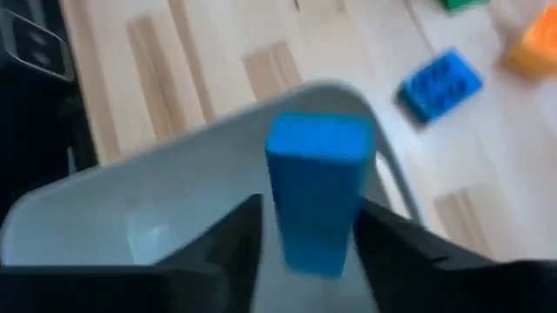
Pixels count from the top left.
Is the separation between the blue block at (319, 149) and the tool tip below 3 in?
Yes
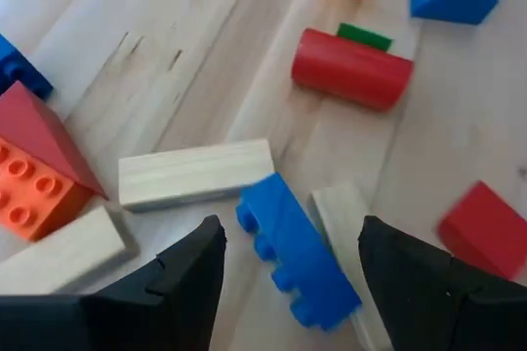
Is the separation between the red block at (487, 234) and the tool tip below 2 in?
No
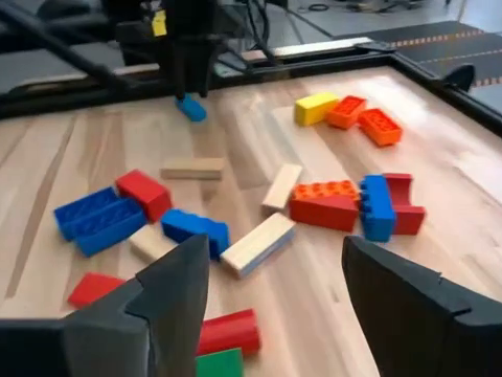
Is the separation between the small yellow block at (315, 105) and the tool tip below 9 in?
No
